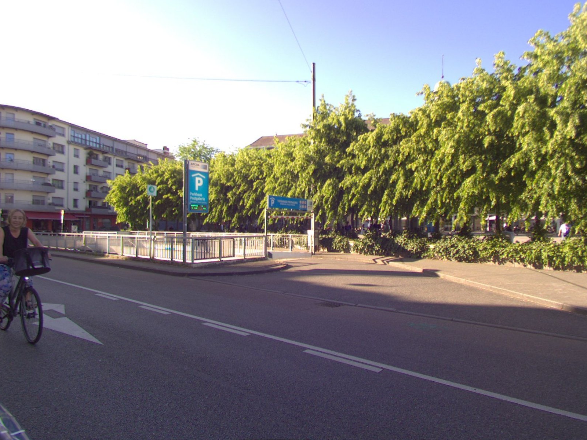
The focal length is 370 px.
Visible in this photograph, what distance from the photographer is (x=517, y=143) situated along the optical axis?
1310 cm

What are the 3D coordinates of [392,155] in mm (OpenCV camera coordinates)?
(4369, -2791, 16472)

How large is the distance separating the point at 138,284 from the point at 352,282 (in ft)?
19.9

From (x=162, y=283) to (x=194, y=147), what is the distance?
43.4m

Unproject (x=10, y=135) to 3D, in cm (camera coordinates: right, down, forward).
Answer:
(-4042, -1176, 5060)

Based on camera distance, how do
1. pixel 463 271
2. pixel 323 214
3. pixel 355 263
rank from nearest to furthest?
pixel 463 271
pixel 355 263
pixel 323 214

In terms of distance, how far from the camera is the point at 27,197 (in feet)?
171

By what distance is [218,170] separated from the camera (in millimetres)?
28928

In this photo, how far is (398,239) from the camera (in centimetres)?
1764

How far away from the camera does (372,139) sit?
17.3 metres

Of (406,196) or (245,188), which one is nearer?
(406,196)

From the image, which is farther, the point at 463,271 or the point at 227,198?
the point at 227,198

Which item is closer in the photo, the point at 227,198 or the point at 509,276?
the point at 509,276

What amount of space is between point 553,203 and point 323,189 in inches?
374

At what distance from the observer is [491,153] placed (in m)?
13.1

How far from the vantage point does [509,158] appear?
14.1m

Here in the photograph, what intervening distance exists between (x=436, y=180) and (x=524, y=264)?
4.20 meters

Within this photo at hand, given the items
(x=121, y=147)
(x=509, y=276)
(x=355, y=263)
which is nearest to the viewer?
(x=509, y=276)

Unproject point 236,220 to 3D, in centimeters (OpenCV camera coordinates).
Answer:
(-433, 3, 2766)

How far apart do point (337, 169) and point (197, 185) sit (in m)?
8.44

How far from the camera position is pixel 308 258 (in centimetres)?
1950

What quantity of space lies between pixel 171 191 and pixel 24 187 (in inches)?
1294

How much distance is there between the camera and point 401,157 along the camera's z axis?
52.9ft
